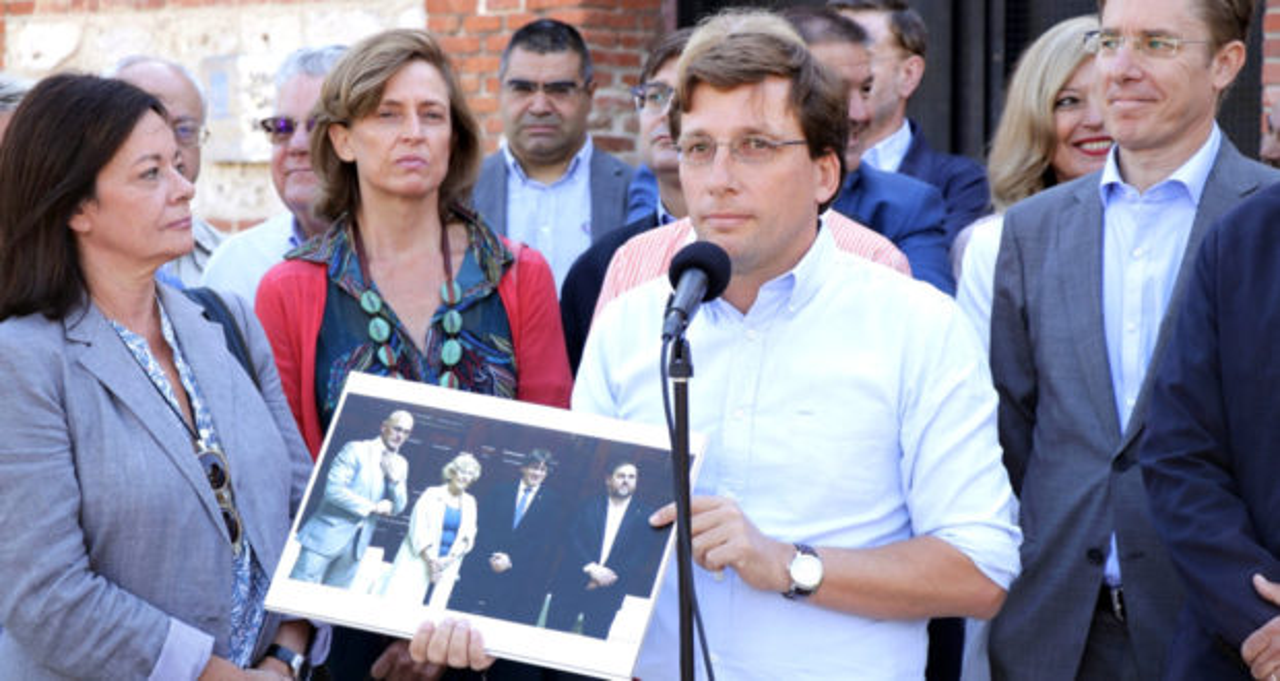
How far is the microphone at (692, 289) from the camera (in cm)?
266.4
